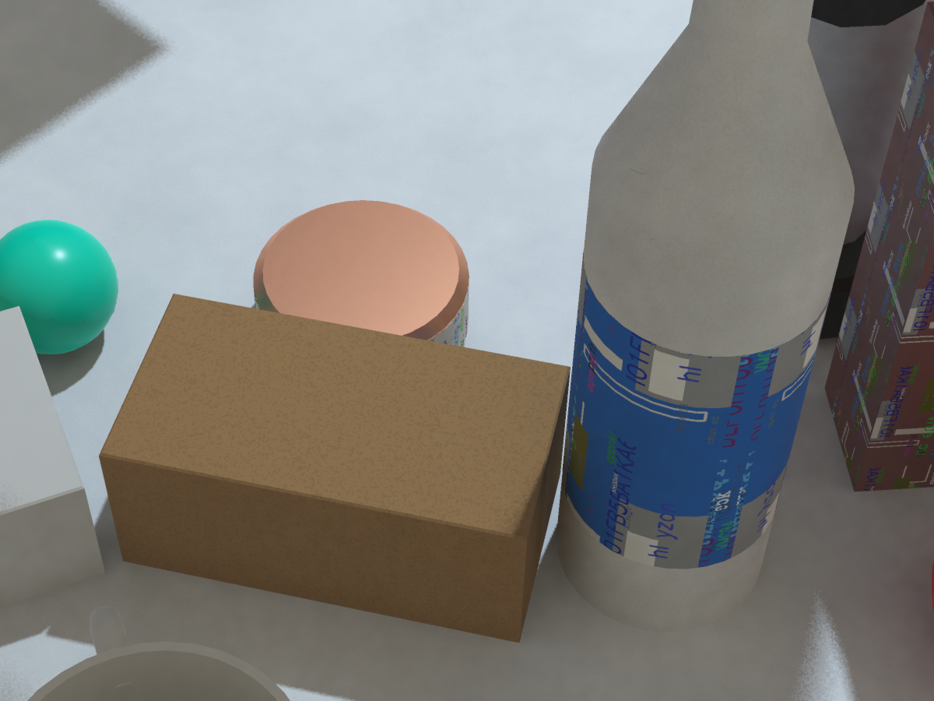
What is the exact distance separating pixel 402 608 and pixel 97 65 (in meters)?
0.34

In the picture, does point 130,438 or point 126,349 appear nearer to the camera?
point 130,438

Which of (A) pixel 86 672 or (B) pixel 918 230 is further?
(B) pixel 918 230

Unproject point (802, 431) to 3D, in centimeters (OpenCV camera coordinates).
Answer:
(13.1, 3.1, 69.0)

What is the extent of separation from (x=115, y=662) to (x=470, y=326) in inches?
10.09

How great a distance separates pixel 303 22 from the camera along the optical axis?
33.38 inches

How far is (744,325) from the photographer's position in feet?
1.66

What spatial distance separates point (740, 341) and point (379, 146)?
31.7cm

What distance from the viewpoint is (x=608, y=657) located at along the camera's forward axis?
24.47 inches

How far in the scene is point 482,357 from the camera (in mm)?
627

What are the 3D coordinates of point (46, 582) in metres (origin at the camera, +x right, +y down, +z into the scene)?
(-0.150, 0.082, 0.630)

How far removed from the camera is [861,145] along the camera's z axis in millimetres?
665

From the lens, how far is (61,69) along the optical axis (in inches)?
32.37

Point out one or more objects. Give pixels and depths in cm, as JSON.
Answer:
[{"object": "can", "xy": [367, 271], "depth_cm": 69.3}]

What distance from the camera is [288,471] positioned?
0.59 metres

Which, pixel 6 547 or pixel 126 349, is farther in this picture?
pixel 126 349

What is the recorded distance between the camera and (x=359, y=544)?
1.969 ft

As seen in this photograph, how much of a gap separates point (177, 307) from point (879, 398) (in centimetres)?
25.4
